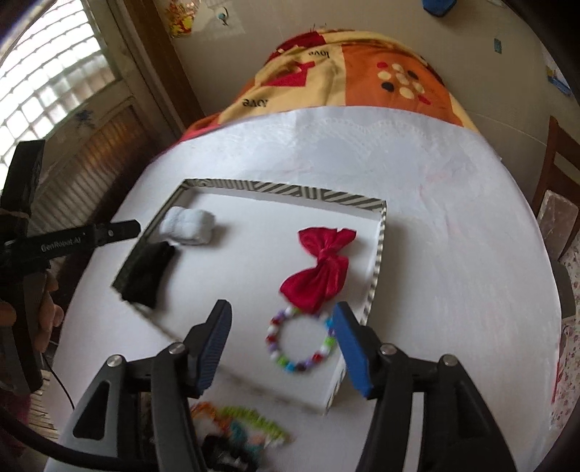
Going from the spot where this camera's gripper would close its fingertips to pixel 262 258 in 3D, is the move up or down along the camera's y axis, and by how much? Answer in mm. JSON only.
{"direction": "up", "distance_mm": 24}

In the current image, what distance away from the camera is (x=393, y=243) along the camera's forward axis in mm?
240

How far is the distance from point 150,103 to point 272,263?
697 mm

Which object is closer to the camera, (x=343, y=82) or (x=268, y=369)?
(x=268, y=369)

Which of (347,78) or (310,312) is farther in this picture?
(347,78)

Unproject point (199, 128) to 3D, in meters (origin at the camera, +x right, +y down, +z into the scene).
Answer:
(-0.181, -0.266, 0.420)

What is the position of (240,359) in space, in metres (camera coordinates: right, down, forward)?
(-0.041, 0.115, 0.205)

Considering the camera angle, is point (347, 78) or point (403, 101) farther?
point (347, 78)

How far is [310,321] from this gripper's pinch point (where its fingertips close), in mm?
95

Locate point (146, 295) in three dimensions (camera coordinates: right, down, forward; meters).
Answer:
(-0.173, 0.061, 0.245)

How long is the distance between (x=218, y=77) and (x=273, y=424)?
2.866ft

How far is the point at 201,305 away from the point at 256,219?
0.137 metres

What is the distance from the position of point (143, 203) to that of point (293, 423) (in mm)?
486

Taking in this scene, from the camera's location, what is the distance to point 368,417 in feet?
0.479

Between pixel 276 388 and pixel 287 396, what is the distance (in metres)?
0.014

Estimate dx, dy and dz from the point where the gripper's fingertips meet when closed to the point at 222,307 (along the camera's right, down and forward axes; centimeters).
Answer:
(-3.1, -0.7, -2.2)

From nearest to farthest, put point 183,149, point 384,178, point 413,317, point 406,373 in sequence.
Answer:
point 406,373
point 413,317
point 384,178
point 183,149

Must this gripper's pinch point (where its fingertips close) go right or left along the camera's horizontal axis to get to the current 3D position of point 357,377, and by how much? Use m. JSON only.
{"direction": "right", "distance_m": 0.029}

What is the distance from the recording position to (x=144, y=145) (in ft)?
1.856

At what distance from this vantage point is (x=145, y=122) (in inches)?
21.15

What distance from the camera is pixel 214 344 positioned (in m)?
0.088

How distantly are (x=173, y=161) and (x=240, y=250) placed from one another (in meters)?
0.306

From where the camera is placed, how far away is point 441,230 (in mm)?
230

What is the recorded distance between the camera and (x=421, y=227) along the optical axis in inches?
9.45

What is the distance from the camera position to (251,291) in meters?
0.247

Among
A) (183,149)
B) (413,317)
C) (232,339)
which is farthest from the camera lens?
(183,149)

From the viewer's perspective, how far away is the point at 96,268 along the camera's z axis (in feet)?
1.152
